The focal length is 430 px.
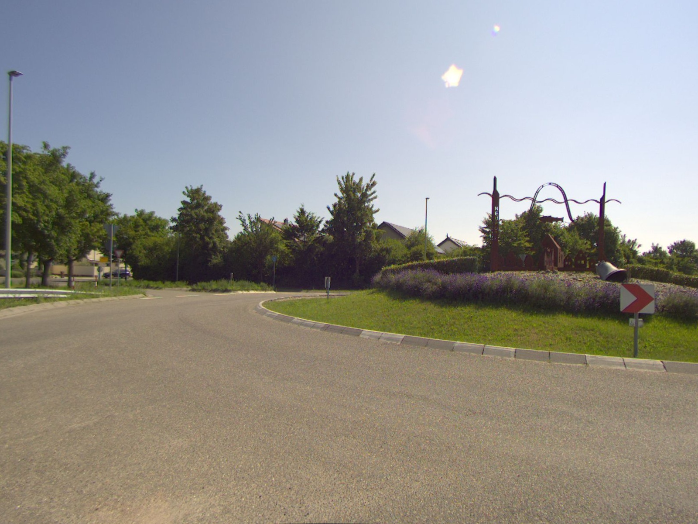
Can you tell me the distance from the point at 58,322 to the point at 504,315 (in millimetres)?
10553

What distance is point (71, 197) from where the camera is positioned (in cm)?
2502

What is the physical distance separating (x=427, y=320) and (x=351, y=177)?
32.8m

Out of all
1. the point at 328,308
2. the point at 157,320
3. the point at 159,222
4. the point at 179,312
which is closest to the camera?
the point at 157,320

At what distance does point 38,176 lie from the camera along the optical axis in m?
22.2

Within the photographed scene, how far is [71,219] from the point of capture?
27.0 metres

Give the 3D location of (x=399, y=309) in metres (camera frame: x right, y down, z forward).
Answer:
(1.39, 1.28, 12.09)

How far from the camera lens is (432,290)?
503 inches

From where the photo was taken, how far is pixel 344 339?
8.09m

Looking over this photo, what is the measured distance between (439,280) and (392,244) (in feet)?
107

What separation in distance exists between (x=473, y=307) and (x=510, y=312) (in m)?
0.93

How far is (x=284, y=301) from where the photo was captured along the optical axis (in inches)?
678

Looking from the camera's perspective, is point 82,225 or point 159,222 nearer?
point 82,225

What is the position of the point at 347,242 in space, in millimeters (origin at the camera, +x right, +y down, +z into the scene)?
(-157, -1804, 40181)

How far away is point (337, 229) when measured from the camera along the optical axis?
39.9 meters

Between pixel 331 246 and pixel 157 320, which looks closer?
pixel 157 320

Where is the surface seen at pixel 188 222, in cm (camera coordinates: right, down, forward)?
(-1886, -441, 4968)

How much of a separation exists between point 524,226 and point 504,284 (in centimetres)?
3793

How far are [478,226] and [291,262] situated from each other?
19.8 m

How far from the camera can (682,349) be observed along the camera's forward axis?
27.3 feet

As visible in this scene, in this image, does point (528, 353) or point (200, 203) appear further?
point (200, 203)

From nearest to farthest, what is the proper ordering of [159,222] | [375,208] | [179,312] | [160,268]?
[179,312] < [375,208] < [160,268] < [159,222]

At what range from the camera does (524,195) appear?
672 inches
